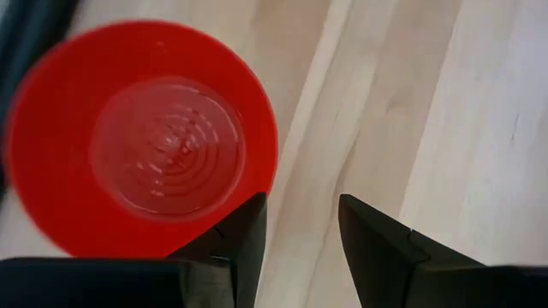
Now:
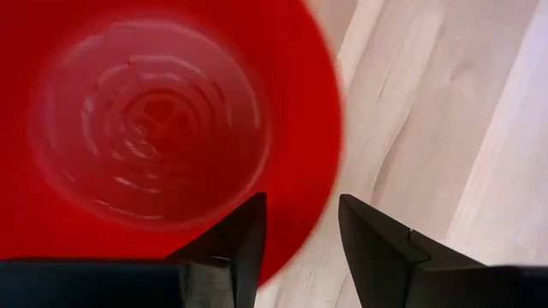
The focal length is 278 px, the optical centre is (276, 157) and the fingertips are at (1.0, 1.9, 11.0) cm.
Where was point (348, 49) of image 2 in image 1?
[307, 94]
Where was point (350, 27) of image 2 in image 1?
[308, 79]
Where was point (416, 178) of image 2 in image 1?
[367, 184]
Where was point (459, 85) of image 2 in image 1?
[393, 115]
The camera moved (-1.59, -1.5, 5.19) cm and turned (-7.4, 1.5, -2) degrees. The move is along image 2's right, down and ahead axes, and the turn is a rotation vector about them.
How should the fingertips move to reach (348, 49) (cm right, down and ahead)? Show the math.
Same point in image 1: (307, 94)
Lens distortion: small
With the camera's turn undone = (307, 94) rotated by (7.4, -1.5, 2) degrees = (304, 56)
Disparity in x = 304 - 348 = -44 px
Pixels from centre = 304 - 276 = 28 px
Depth = (focal length * move right - pixels from centre * move ahead) / disparity = (278 * (-1.59) - 28 * 5.19) / (-44) = (-442.02 - 145.32) / (-44) = -587.34 / (-44) = 13.3 cm
Right of the camera = (x - centre x) * depth / focal length = (348 - 276) * 13.3 / 278 = 3.4 cm
Down from the camera = (y - centre y) * depth / focal length = (49 - 157) * 13.3 / 278 = -5.2 cm
From the fingertips = (right, down, depth) - fingertips = (3.4, -5.2, 13.3) - (1.0, 1.9, 11.0) = (2.4, -7.1, 2.3) cm
Between the fingers? no
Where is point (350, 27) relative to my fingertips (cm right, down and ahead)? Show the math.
Same point in image 1: (308, 79)
Lens distortion: small
With the camera's turn undone = (308, 79) rotated by (7.4, -1.5, 2) degrees = (305, 40)
Disparity in x = 305 - 350 = -45 px
Pixels from centre = 305 - 276 = 29 px
Depth = (focal length * move right - pixels from centre * move ahead) / disparity = (278 * (-1.59) - 29 * 5.19) / (-45) = (-442.02 - 150.51) / (-45) = -592.53 / (-45) = 13.2 cm
Right of the camera = (x - centre x) * depth / focal length = (350 - 276) * 13.2 / 278 = 3.5 cm
Down from the camera = (y - centre y) * depth / focal length = (27 - 157) * 13.2 / 278 = -6.2 cm
From the fingertips = (right, down, depth) - fingertips = (3.5, -6.2, 13.2) - (1.0, 1.9, 11.0) = (2.5, -8.1, 2.2) cm
Between the fingers? no
